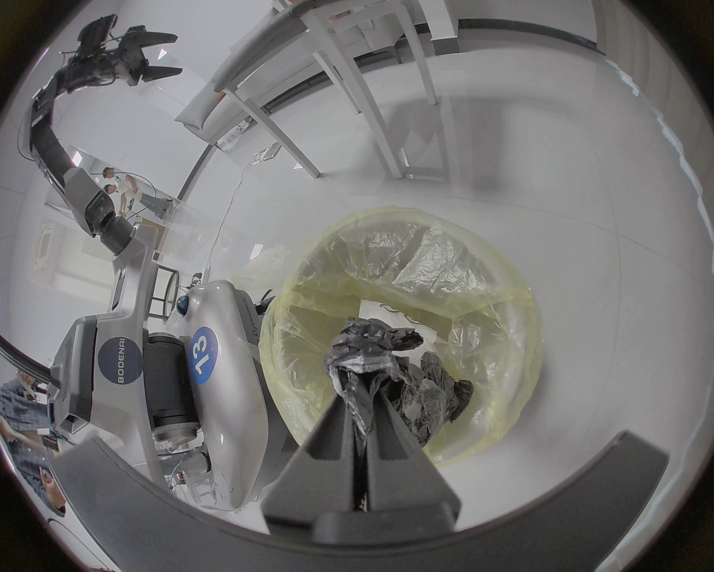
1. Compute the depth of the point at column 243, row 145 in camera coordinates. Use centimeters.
I'd estimate 134.6 centimetres.
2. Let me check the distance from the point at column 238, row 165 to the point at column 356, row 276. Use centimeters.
Just about 158.8 centimetres.
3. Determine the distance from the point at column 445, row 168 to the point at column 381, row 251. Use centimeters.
About 40.1 centimetres, straight-line.
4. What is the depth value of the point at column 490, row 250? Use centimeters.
Around 12.7 centimetres.
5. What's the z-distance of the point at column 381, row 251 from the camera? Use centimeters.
About 18.4 centimetres.
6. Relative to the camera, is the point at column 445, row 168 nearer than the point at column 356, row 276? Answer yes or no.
No
